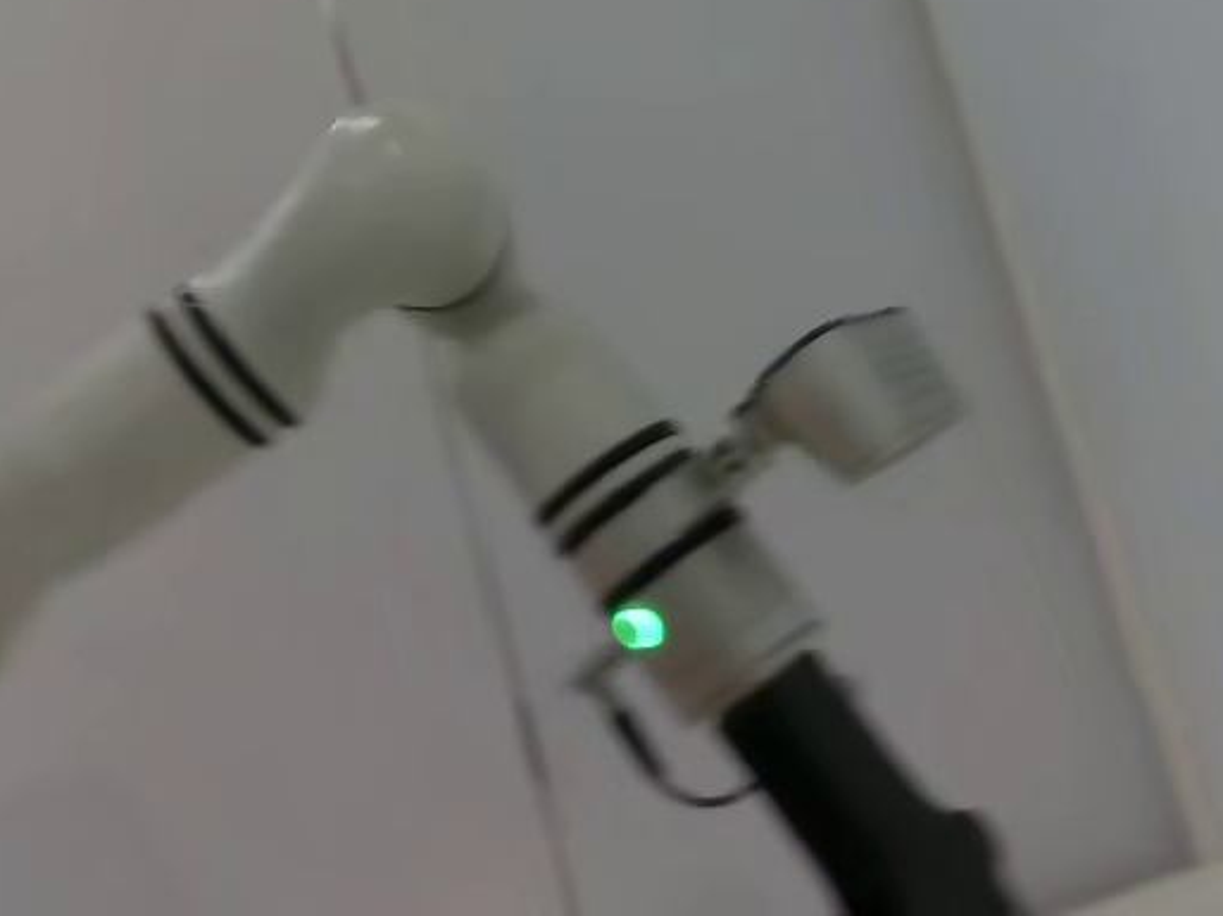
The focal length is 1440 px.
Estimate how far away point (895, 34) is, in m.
0.91
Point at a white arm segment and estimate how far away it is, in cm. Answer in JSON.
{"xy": [389, 220], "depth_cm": 44.8}
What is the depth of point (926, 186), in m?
0.91
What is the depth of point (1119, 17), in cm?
78.4
